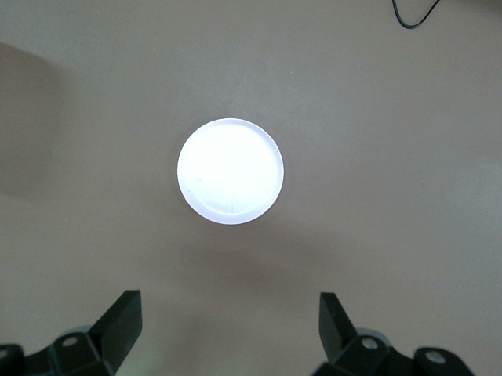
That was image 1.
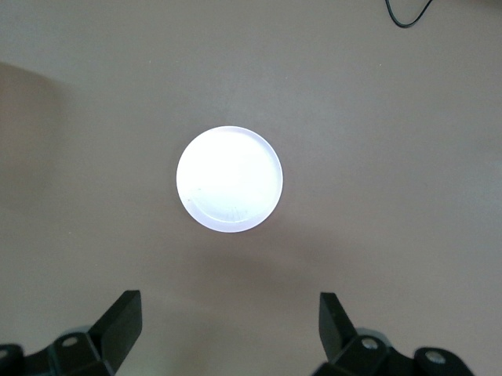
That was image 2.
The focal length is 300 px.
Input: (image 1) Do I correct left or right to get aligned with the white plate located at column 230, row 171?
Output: Left.
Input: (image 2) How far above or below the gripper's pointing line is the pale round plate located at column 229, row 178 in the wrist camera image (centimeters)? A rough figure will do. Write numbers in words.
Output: Three centimetres up.
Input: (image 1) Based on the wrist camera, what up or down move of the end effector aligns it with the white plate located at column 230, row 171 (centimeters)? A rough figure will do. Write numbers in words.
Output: Five centimetres up.
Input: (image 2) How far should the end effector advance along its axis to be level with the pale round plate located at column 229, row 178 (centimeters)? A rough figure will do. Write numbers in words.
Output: Thirty-nine centimetres.
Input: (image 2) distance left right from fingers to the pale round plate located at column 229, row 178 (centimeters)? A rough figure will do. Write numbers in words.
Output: Three centimetres to the left.
